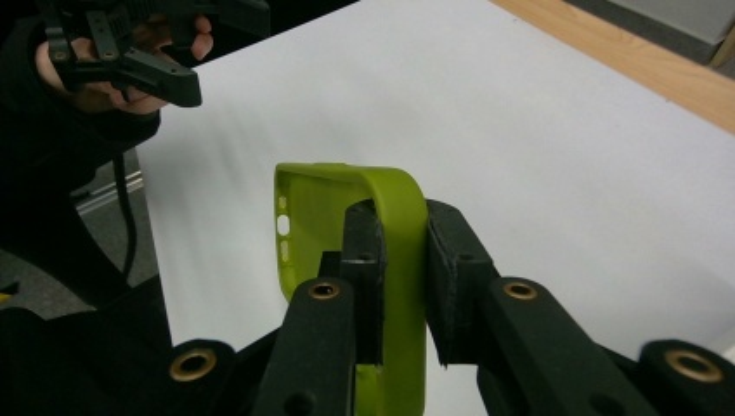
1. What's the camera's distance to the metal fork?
Not in the image
